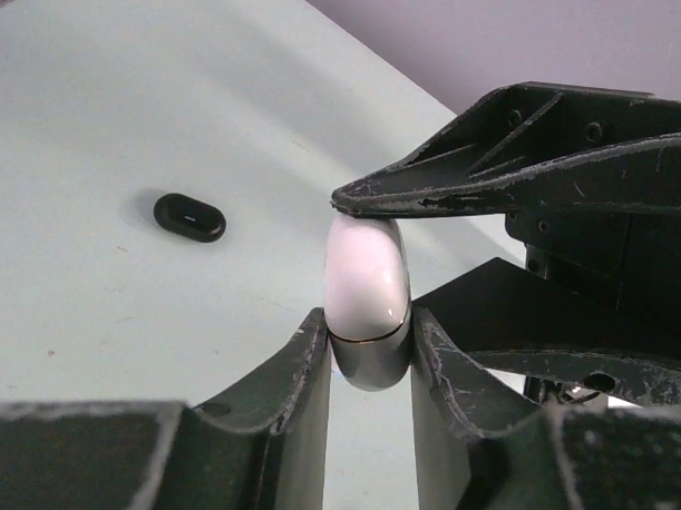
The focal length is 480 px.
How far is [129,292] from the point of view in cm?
44.0

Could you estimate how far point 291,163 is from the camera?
576 millimetres

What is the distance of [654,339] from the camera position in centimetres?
14.2

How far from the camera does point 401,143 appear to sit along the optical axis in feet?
2.201

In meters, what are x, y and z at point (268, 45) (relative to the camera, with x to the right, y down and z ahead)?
(-0.094, -0.277, 0.641)

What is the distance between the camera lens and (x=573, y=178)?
0.392ft

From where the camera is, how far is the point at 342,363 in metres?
0.130

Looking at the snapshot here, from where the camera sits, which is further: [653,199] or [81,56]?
[81,56]

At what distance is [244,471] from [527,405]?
0.046 metres

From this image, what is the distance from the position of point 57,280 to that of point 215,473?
1.425 ft

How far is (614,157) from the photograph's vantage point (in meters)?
0.115

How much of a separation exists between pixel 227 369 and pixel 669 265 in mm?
381

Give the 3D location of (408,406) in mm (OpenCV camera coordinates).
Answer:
(73, 162, 504)

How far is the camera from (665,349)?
5.40 inches

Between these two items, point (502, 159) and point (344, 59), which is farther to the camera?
point (344, 59)

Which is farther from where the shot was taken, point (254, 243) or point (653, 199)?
point (254, 243)

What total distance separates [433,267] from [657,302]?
455mm
